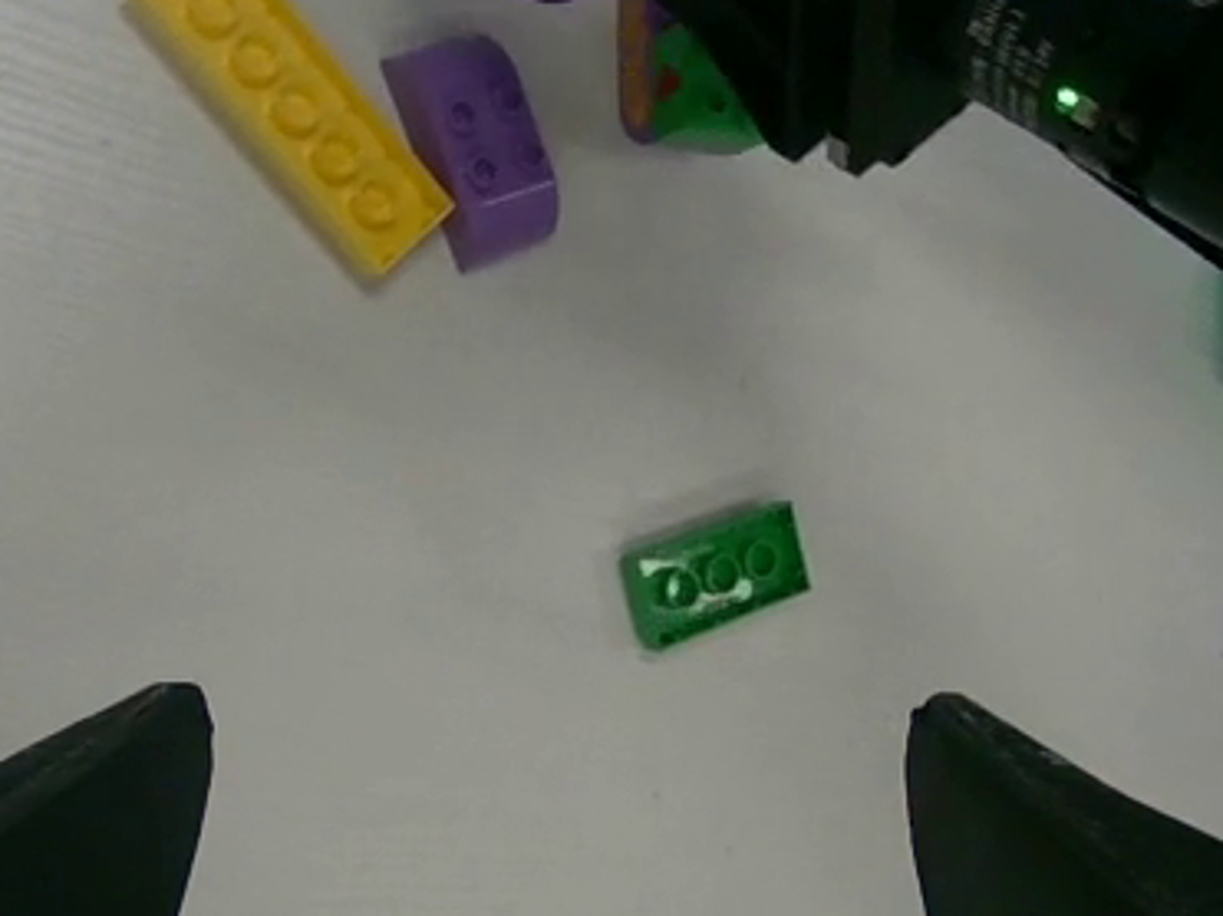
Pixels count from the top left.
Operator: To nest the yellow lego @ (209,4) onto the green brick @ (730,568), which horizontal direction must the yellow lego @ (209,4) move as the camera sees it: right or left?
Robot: right
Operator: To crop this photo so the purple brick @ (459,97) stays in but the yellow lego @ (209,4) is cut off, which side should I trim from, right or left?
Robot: left
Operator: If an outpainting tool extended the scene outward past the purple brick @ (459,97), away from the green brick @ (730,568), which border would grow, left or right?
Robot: left
